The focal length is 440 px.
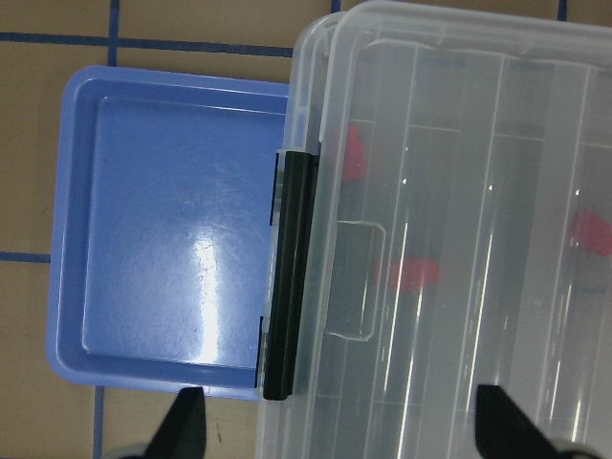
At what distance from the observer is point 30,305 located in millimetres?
491

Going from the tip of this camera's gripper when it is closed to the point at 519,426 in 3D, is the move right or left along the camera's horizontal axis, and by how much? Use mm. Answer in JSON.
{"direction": "right", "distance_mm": 44}

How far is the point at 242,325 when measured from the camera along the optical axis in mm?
489

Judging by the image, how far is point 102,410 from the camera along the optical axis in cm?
49.6

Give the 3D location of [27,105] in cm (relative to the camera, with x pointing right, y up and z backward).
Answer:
(-30.8, 13.5, -48.1)

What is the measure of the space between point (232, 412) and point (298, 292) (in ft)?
0.83

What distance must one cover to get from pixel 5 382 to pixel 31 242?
16.3 cm

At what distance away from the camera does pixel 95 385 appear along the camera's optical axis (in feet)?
1.62

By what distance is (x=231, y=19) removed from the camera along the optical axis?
47.6 centimetres

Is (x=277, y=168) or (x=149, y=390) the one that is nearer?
(x=277, y=168)

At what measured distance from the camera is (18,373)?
1.625ft

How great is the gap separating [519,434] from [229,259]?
39.7cm

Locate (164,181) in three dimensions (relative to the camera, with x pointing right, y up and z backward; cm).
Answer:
(-15.8, 5.2, -48.1)

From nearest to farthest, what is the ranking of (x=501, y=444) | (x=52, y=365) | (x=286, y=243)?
1. (x=501, y=444)
2. (x=286, y=243)
3. (x=52, y=365)

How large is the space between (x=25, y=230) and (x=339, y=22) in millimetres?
406

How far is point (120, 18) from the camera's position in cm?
47.6

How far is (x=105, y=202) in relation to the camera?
48.2 cm

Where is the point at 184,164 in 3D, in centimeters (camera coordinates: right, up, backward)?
(-13.7, 7.0, -48.1)

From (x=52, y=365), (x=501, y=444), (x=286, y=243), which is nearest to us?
(x=501, y=444)

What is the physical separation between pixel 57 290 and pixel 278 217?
290 millimetres

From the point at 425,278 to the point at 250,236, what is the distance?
0.22m

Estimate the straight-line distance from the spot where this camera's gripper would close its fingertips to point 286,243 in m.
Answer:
0.16

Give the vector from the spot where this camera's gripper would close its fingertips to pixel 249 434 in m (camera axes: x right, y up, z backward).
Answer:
(-0.080, -0.173, -0.337)

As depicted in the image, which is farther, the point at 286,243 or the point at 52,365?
the point at 52,365

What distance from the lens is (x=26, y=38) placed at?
47.8cm

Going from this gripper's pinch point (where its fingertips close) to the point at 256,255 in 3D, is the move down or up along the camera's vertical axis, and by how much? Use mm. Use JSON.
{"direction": "up", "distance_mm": 29}

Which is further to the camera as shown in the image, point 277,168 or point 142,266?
point 142,266
